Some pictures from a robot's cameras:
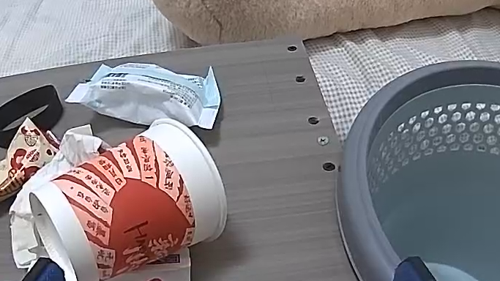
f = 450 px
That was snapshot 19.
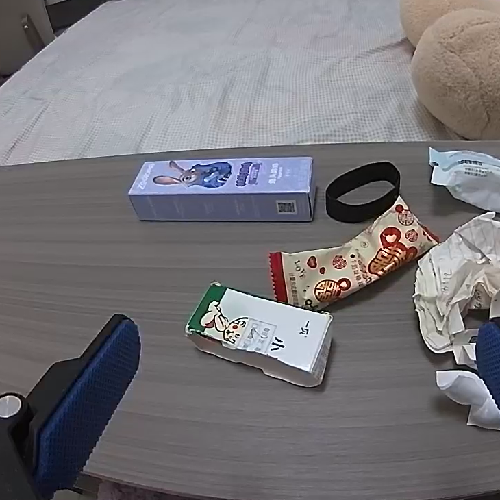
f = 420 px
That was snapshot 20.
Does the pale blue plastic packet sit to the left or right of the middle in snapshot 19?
Left.
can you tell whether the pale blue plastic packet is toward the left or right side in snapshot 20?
Right.
